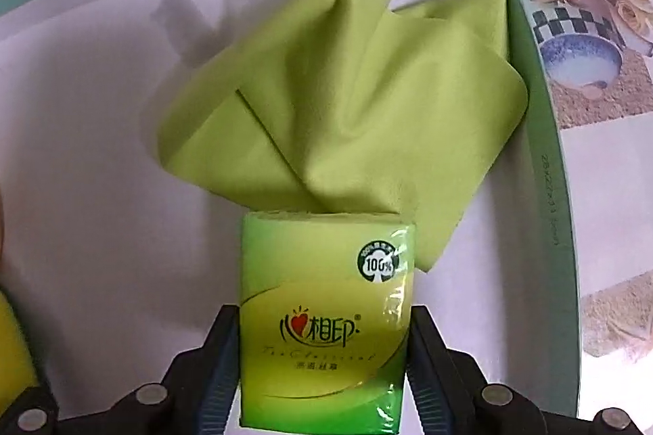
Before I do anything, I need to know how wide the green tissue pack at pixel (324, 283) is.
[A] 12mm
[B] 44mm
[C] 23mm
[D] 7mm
B
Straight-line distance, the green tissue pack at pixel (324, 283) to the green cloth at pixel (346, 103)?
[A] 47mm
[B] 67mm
A
